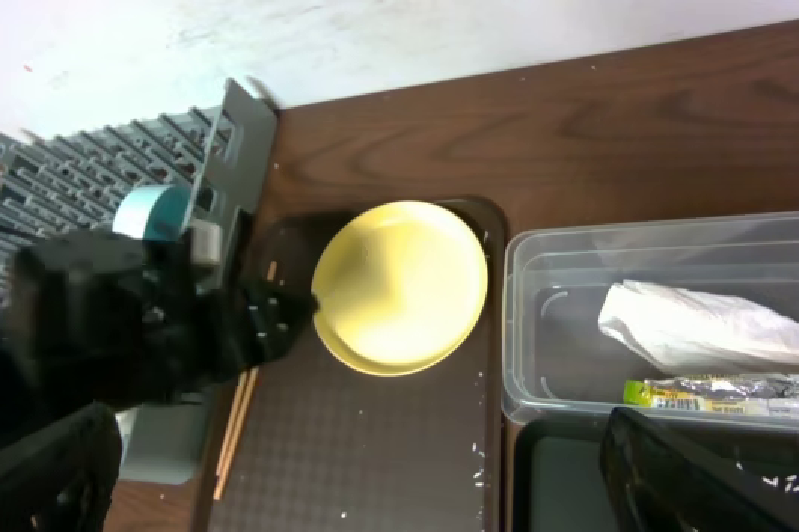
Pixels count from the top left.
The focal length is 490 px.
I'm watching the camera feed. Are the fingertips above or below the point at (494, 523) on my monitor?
above
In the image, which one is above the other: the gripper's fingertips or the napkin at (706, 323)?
the napkin at (706, 323)
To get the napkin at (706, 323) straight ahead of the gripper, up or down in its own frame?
down
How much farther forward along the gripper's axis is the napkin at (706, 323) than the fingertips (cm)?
24.9
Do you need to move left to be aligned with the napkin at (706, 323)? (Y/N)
N
